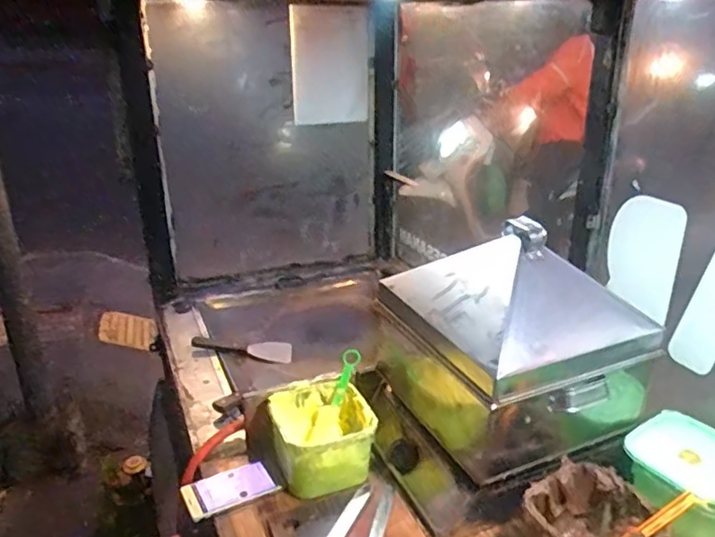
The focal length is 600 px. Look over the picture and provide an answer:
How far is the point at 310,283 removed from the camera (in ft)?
6.183

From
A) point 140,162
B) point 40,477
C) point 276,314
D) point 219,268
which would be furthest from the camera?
point 40,477

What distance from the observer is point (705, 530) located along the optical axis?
2.626 ft

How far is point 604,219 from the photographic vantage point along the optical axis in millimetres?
1073

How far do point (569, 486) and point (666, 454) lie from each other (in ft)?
0.526

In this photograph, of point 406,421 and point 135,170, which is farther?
point 135,170

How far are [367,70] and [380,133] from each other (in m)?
0.181

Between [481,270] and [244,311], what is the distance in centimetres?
99.2

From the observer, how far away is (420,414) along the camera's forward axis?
1055 mm

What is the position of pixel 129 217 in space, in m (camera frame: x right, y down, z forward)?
(-0.582, -0.130, 1.532)

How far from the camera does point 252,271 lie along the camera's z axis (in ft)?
6.249

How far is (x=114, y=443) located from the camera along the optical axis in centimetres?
239.1

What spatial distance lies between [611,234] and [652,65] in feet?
0.939

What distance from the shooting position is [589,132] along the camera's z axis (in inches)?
43.21

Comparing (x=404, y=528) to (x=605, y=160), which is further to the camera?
(x=605, y=160)

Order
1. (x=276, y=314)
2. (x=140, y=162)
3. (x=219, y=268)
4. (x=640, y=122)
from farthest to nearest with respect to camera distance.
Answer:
(x=219, y=268) → (x=276, y=314) → (x=140, y=162) → (x=640, y=122)

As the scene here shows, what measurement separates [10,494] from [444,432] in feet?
6.615

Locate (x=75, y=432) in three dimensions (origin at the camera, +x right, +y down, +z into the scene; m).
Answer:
(-1.110, 0.643, 2.361)

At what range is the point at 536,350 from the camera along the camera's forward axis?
773 mm

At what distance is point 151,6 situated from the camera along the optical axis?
1474 millimetres

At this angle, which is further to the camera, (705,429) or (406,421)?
(406,421)

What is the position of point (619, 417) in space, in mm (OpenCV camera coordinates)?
(387, 220, 888)

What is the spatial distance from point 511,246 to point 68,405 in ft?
6.860
